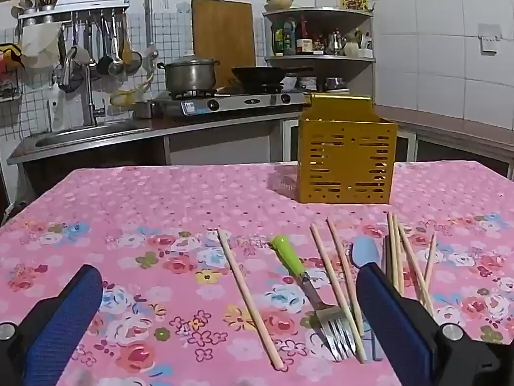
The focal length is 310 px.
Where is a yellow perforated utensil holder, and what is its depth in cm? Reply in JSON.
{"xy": [345, 161], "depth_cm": 44.3}
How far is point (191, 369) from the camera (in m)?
0.20
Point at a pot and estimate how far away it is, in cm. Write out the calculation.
Pixel: (187, 73)
Opposite edges: (165, 77), (214, 70)
Apparent size = sqrt((214 - 165)**2 + (77 - 70)**2) = 49 px
Actual size ~ 23.6 cm
Distance = focal length * actual size / apparent size = 310 * 23.6 / 49 = 149.3 cm
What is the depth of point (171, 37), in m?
1.64
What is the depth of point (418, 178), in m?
0.55
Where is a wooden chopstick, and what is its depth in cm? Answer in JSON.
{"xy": [270, 348], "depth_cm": 21.0}
